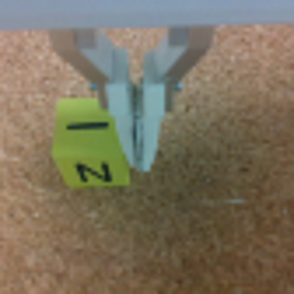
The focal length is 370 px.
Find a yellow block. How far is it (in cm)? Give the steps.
Position in the image: (85, 152)
Endpoints: (54, 143), (117, 143)
Size in pixels = 117 - 54 = 63 px
Actual size ≈ 2.9 cm
Depth = focal length · actual size / size in pixels = 370 · 2.9 / 63 = 17.0 cm
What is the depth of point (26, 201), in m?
0.20
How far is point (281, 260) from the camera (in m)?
0.18
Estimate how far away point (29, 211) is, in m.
0.19
